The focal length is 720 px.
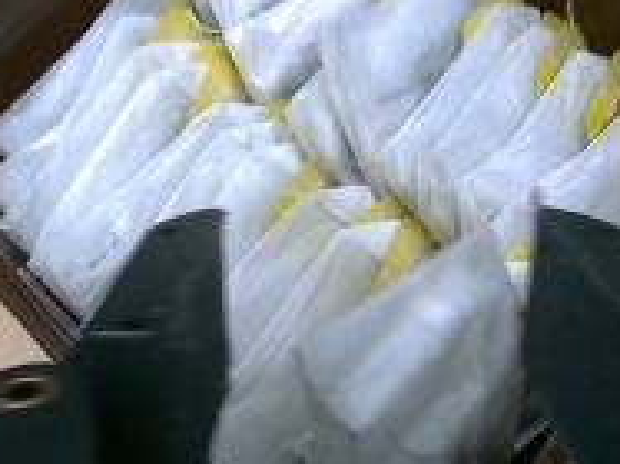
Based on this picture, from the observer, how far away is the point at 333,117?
145mm

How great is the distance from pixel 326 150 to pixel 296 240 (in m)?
0.020

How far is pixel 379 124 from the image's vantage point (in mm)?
142

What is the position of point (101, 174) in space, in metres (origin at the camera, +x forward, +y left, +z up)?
(0.139, 0.040, 0.011)

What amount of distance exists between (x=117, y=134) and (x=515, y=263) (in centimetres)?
7.9

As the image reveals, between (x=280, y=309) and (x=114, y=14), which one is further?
(x=114, y=14)

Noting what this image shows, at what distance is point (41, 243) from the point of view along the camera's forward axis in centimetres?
13.3

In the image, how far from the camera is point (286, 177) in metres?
0.144

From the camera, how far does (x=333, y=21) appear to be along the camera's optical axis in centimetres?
15.6

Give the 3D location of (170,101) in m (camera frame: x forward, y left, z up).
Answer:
(0.149, 0.028, 0.026)

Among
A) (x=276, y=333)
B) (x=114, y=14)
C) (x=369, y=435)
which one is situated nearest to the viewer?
(x=369, y=435)

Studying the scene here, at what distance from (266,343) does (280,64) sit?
61mm

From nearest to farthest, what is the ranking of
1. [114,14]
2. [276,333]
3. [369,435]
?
[369,435] → [276,333] → [114,14]

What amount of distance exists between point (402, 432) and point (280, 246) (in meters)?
0.049

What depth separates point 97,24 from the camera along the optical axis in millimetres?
149

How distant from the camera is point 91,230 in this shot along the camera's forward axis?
13.5 centimetres

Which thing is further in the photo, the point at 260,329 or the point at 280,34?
the point at 280,34

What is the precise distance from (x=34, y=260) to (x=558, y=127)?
0.101m

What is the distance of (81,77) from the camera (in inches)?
5.76

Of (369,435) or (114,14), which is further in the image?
(114,14)

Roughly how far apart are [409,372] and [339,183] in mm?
56

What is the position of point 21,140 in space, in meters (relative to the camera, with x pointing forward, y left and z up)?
(0.140, 0.055, 0.017)

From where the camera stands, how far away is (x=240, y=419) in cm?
11.9
